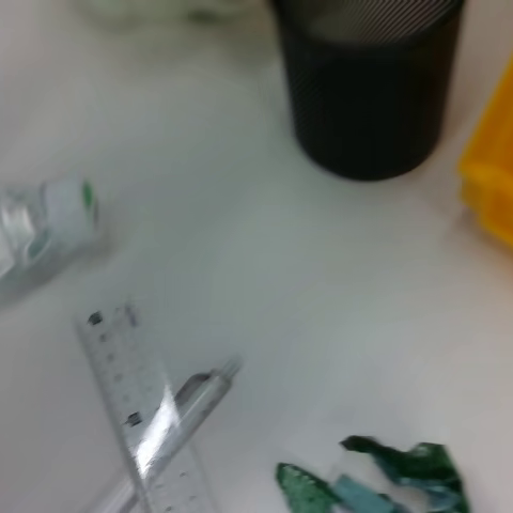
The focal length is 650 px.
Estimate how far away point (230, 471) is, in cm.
27.8
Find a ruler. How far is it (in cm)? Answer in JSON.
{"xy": [126, 366], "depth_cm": 30.4}
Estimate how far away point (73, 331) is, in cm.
31.5
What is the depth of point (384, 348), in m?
0.293
